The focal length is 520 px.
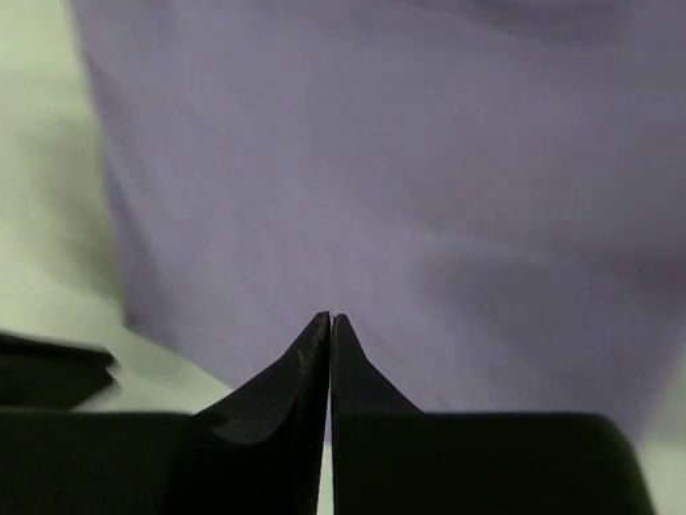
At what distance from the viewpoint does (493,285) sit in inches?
7.10

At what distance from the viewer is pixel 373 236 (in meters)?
0.199

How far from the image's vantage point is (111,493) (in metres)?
0.031

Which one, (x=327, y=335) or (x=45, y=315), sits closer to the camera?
(x=327, y=335)

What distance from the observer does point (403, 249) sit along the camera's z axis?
194 mm

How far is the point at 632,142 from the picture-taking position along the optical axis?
142mm

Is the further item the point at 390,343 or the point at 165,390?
the point at 165,390

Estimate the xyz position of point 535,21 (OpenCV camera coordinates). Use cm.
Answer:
(5.4, -6.6, 14.4)

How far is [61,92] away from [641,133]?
26.4cm

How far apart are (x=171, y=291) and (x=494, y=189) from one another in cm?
18.4

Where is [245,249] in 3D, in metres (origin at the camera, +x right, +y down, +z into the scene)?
(-0.044, -0.004, 0.237)

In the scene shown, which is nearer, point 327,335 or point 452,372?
point 327,335

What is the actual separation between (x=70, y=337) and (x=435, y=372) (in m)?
0.273

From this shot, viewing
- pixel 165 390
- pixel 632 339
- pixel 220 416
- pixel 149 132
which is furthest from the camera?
pixel 165 390

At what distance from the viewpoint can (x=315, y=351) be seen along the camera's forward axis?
4.45 inches

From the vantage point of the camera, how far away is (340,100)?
0.184 m

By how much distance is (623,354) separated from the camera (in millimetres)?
166

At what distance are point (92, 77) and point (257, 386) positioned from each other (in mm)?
217

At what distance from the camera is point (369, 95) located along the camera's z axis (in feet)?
0.583

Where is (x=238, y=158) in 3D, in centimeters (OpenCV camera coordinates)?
(-4.4, -4.2, 21.9)

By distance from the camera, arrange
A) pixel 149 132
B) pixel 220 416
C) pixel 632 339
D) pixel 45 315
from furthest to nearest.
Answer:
pixel 45 315 > pixel 149 132 > pixel 632 339 > pixel 220 416

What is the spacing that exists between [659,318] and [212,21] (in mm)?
189

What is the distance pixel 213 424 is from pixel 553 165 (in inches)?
5.05
